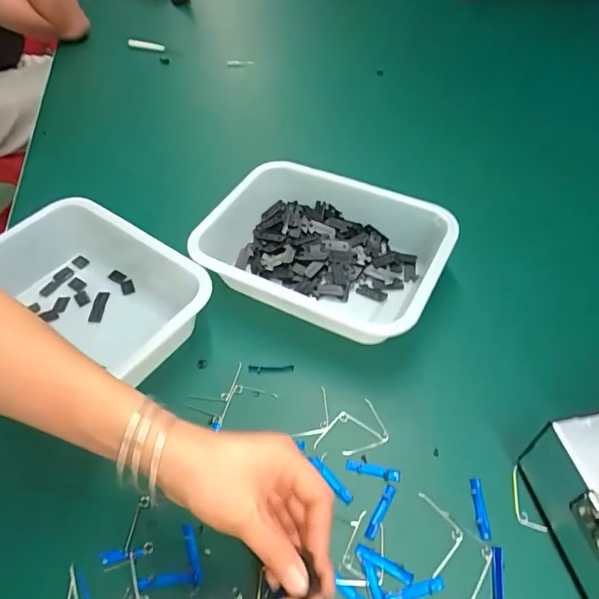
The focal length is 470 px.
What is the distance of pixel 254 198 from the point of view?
55.1 cm

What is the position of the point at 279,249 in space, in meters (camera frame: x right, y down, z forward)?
(-0.023, -0.058, 0.543)

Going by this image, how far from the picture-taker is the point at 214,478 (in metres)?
0.28

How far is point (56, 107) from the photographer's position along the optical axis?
1231mm

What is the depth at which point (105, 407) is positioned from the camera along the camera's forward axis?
298 mm

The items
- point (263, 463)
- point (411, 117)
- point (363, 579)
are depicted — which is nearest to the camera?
point (263, 463)

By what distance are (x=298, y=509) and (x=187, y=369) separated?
20.8 centimetres

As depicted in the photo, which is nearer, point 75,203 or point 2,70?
point 75,203

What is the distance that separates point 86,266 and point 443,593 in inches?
19.38

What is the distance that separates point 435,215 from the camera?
0.49m

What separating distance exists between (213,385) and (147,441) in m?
0.15

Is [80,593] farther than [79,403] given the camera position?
Yes

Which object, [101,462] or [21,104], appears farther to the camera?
[21,104]

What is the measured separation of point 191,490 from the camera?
287mm

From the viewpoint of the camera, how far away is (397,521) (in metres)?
0.36

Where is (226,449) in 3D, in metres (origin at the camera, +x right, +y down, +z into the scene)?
(-0.046, 0.094, 0.292)

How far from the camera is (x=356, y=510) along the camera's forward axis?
371mm

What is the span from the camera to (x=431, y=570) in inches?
13.46

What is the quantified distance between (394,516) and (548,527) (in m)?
0.12

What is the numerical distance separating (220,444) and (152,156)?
4.158ft

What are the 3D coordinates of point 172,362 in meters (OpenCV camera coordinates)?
(-0.128, 0.063, 0.470)

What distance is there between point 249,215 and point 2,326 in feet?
0.99

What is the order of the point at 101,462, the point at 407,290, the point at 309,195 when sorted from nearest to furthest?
the point at 101,462 < the point at 407,290 < the point at 309,195
